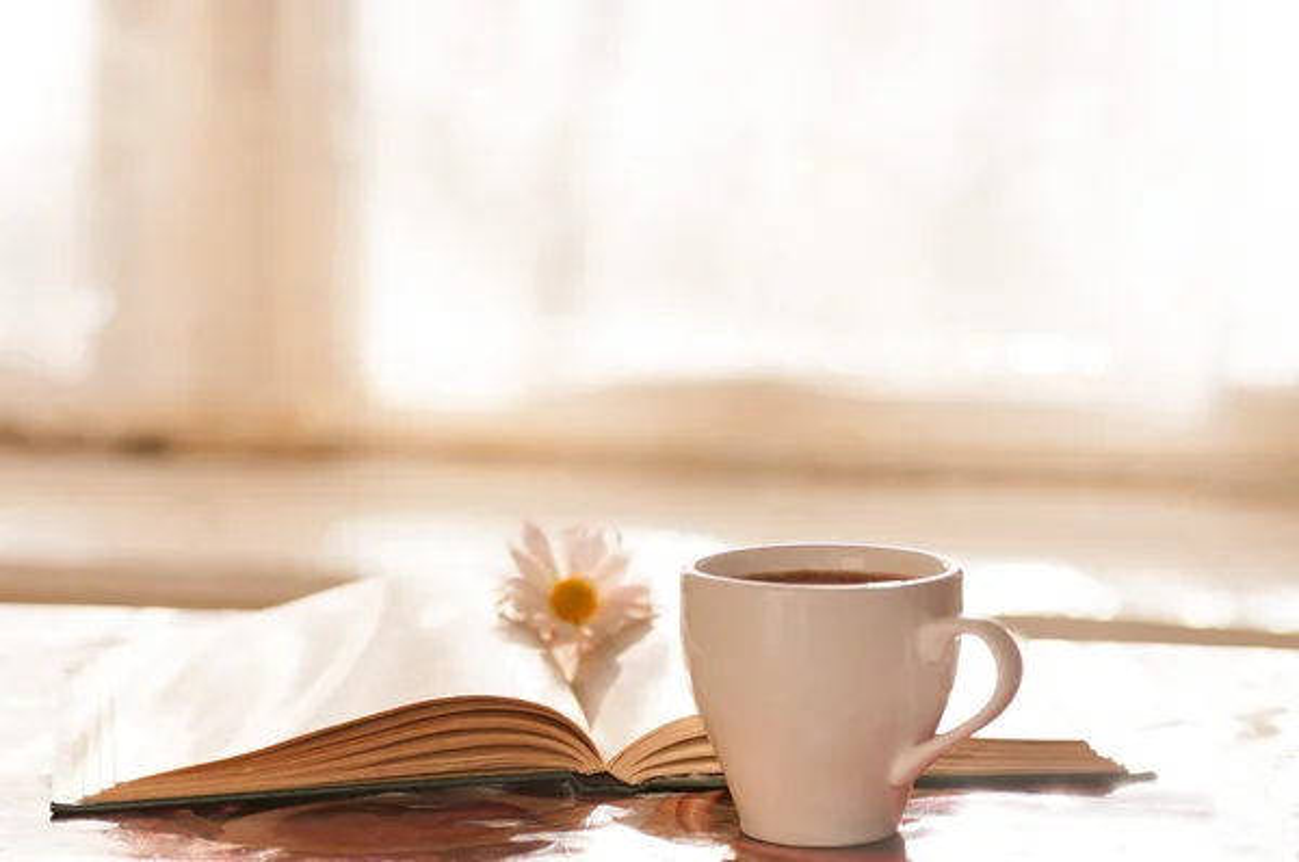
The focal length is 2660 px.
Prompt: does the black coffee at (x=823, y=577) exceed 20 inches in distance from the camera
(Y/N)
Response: Y

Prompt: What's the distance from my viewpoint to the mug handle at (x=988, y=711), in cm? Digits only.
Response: 76.7

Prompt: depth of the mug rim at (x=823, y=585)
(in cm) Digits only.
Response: 77.1

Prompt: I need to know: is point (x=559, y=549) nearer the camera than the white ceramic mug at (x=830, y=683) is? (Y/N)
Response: N

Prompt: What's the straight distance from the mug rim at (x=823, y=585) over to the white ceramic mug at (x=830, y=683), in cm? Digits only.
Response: 3.0

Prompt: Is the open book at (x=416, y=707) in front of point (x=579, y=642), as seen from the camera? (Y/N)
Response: Y

